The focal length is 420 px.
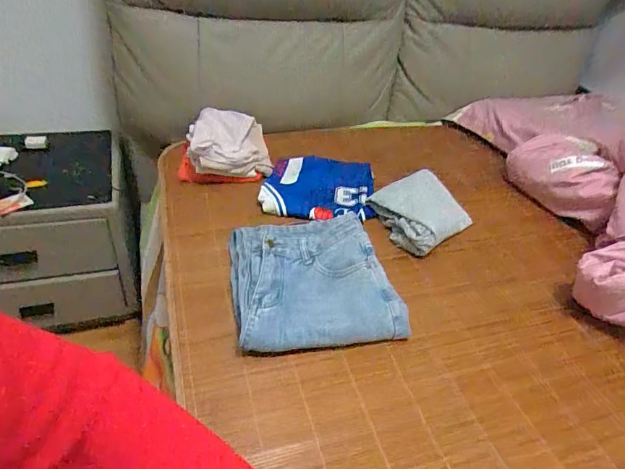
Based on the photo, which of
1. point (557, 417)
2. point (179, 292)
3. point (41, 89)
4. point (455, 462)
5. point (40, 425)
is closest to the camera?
point (40, 425)

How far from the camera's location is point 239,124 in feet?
3.330

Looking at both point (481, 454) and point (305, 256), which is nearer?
point (481, 454)

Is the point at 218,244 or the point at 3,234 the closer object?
the point at 218,244

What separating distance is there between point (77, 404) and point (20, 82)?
119.1 centimetres

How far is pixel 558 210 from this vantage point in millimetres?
969

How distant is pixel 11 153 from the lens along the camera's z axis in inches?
44.55

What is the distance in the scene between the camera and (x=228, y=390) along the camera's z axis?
554 mm

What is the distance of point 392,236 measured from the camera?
2.767 ft

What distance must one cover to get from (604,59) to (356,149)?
90.4 cm

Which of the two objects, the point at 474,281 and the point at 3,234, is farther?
the point at 3,234

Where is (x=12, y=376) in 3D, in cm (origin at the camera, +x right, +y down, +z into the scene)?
(-17.9, 8.5, 25.1)

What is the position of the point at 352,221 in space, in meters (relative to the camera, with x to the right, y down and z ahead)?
(0.070, -0.023, 0.741)

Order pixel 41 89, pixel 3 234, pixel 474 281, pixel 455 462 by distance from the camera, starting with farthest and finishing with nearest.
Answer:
1. pixel 41 89
2. pixel 3 234
3. pixel 474 281
4. pixel 455 462

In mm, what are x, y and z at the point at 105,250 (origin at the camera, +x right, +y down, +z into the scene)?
(-542, 43, 1107)

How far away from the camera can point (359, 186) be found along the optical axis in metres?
0.946

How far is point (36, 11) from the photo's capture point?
1062 millimetres

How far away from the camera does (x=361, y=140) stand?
48.70 inches

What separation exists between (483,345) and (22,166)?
1.187 metres

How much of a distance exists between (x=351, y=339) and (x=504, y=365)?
0.791ft

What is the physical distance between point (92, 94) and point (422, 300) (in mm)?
1026

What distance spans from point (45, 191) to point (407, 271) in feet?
2.941

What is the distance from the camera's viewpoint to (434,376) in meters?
0.608
